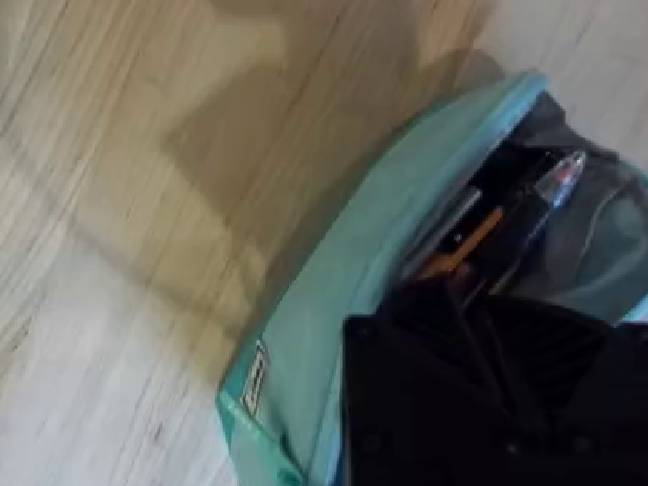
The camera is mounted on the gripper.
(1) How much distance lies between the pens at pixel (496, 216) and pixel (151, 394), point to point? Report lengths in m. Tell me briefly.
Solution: Going straight from the pens at pixel (496, 216) to pixel (151, 394) covers 0.201 meters.
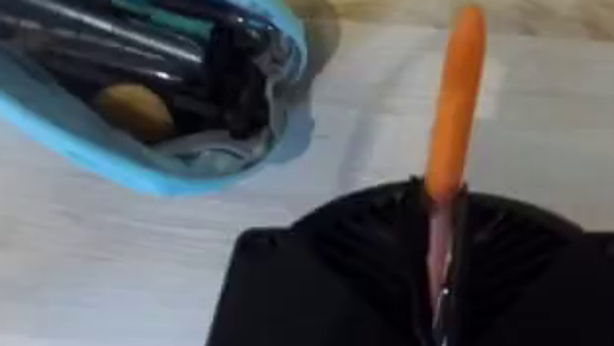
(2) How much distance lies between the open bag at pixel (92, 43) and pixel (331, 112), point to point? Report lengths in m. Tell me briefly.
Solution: Going straight from the open bag at pixel (92, 43) to pixel (331, 112) covers 0.117 meters.
